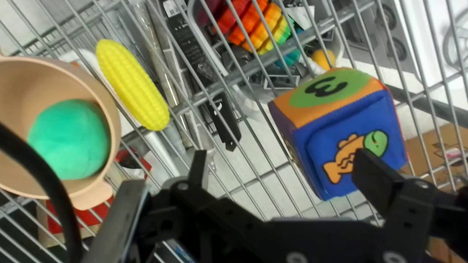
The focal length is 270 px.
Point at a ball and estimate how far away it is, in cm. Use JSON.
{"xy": [70, 138], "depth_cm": 20.6}
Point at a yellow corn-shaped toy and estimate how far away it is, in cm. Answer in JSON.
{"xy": [132, 84], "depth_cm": 23.0}
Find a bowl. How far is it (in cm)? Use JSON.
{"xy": [82, 82], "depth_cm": 19.9}
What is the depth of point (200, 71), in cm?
67.3
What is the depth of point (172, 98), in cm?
81.2
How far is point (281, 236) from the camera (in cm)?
7.8
